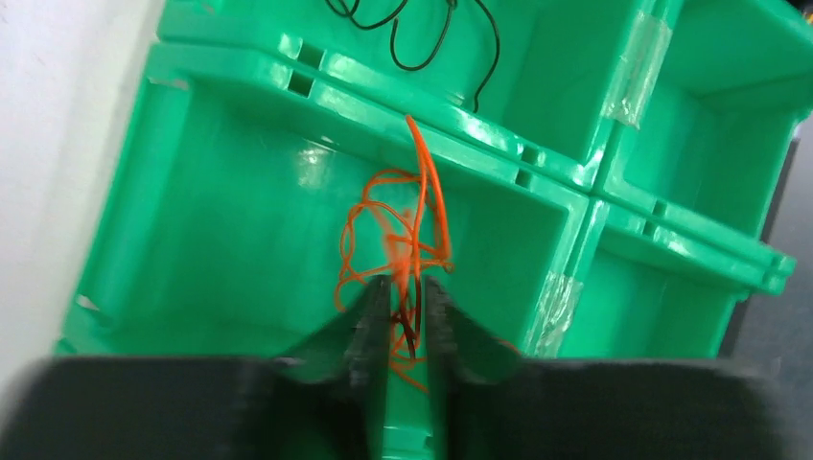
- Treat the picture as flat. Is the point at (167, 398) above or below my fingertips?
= below
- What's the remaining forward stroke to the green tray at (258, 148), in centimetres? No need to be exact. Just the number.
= 8
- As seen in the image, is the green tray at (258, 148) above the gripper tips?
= yes
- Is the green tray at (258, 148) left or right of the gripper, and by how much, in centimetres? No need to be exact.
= left by 7
